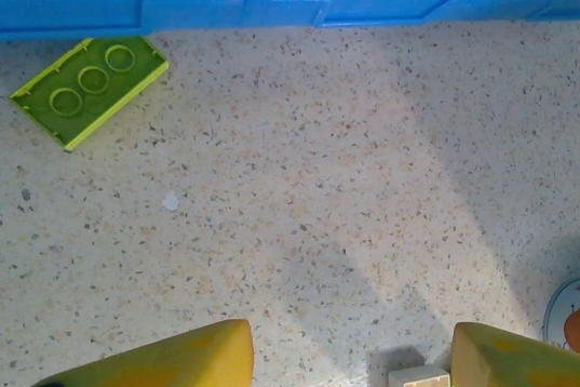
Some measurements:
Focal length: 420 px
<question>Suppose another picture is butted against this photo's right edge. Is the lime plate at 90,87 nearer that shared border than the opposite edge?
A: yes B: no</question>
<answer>B: no</answer>
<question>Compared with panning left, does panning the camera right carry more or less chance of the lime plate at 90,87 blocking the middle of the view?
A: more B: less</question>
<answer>B: less</answer>
